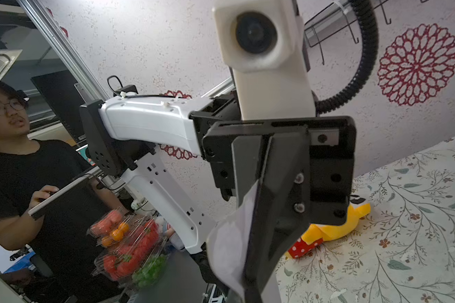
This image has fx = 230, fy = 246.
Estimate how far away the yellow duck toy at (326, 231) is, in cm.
45.3
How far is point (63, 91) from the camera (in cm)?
75.3
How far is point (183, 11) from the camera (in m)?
0.595
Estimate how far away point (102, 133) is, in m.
0.348
